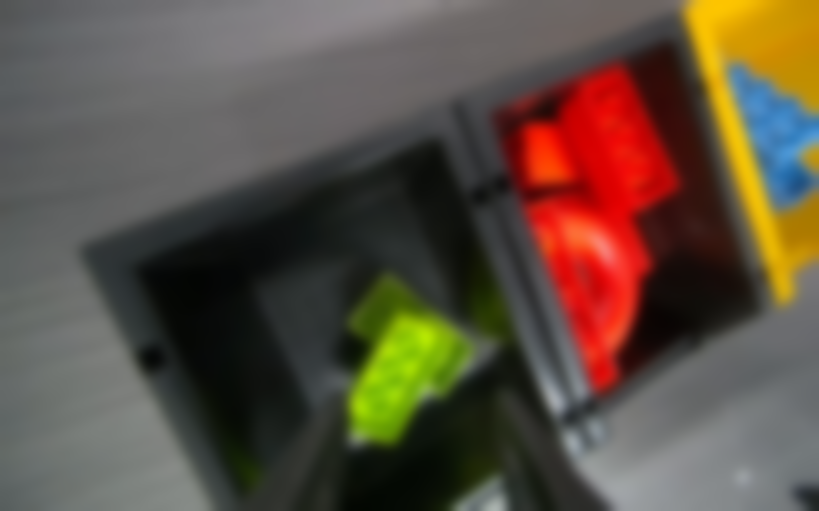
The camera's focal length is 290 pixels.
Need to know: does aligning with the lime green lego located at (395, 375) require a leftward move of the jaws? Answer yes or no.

yes

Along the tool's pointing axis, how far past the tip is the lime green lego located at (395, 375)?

31 mm

